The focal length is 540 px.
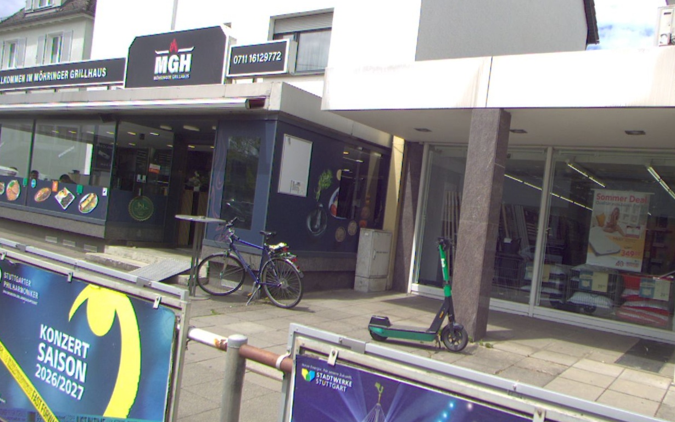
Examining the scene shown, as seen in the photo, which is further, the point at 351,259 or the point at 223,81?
the point at 351,259

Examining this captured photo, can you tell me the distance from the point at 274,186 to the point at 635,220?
559 cm

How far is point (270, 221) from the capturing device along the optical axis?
8.40 m

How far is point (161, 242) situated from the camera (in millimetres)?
11804

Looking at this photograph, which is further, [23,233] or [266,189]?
[23,233]

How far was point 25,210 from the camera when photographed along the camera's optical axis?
13140 millimetres

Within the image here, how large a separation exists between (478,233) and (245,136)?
13.4ft

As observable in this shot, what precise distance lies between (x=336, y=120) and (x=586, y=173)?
4.71m

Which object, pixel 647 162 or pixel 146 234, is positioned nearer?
pixel 647 162

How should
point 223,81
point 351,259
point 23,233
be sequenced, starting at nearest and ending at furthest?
point 223,81 < point 351,259 < point 23,233

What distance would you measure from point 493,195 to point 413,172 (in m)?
3.75

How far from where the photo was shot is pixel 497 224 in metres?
6.75

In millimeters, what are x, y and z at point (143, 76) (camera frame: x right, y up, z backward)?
(-3536, 2384, -10769)

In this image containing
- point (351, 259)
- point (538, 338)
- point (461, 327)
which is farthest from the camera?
point (351, 259)

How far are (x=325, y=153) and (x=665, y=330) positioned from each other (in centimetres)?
596

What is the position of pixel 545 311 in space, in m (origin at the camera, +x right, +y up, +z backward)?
(3.43, -1.59, -8.53)

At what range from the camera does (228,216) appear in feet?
29.4

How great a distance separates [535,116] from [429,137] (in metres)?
2.90

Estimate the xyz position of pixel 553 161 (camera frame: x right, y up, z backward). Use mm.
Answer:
(3625, 806, -8723)

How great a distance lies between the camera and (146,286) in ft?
28.6

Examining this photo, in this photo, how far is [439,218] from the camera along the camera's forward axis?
1067cm

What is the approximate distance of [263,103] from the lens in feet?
27.8

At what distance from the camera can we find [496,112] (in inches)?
259
